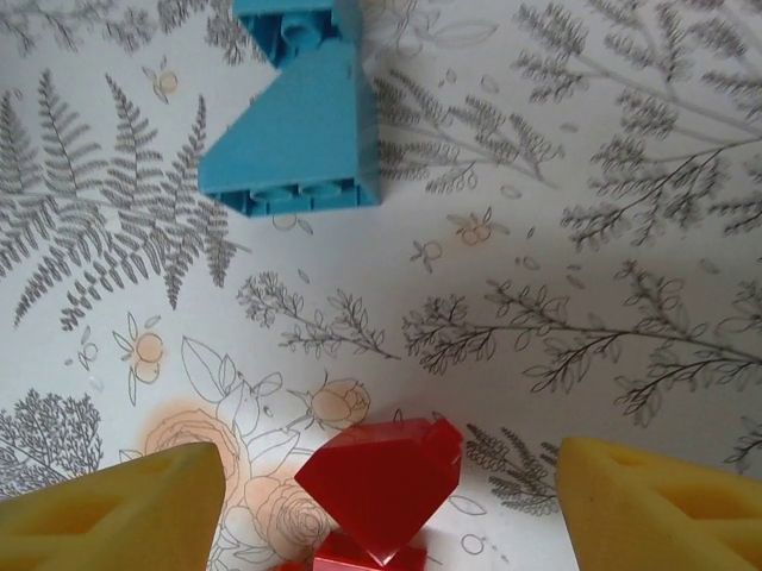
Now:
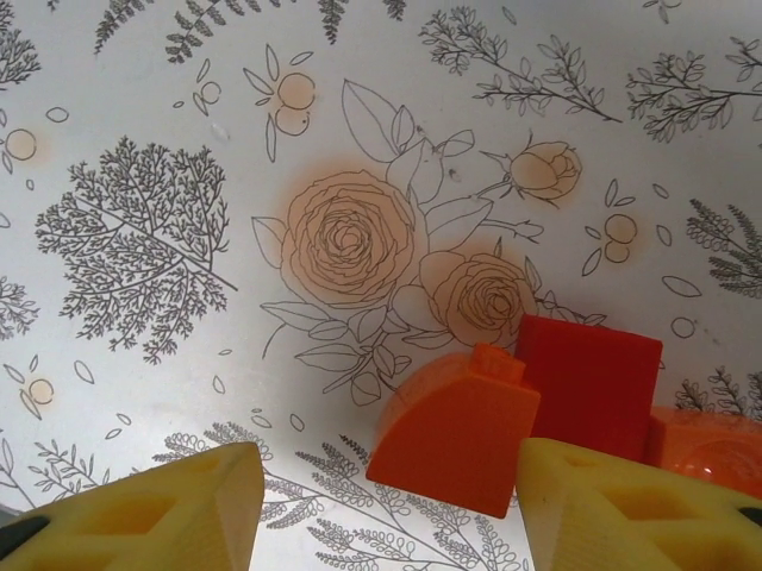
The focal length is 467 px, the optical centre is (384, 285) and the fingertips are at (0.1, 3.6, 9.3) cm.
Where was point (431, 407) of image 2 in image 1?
out of view
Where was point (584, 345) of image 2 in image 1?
out of view
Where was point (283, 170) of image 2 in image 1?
[141, 411]
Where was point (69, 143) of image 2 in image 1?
out of view
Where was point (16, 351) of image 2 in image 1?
out of view
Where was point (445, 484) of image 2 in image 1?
out of view
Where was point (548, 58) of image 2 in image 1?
[336, 309]
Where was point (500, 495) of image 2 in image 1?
out of view
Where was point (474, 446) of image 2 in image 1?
out of view
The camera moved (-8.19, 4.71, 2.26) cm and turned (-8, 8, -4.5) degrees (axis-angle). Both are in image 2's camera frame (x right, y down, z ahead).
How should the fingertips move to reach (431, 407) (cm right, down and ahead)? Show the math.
Same point in image 1: out of view, so can't triangulate
Depth ≈ 10.3 cm
Right of the camera = (x − centre x) × depth / focal length = (431 − 384) × 10.3 / 467 = 1.0 cm
Down from the camera = (y − centre y) × depth / focal length = (407 − 285) × 10.3 / 467 = 2.7 cm
Offset = (right, down, depth) − fingertips = (1.0, 2.7, 10.3) − (0.1, 3.6, 9.3) = (0.9, -0.9, 1.0) cm
Between the fingers? maybe
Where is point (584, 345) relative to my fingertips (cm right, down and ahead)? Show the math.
Same point in image 1: out of view, so can't triangulate
Depth ≈ 11.3 cm
Right of the camera = (x − centre x) × depth / focal length = (584 − 384) × 11.3 / 467 = 4.8 cm
Down from the camera = (y − centre y) × depth / focal length = (345 − 285) × 11.3 / 467 = 1.5 cm
Offset = (right, down, depth) − fingertips = (4.8, 1.5, 11.3) − (0.1, 3.6, 9.3) = (4.7, -2.1, 2.0) cm
Between the fingers? no
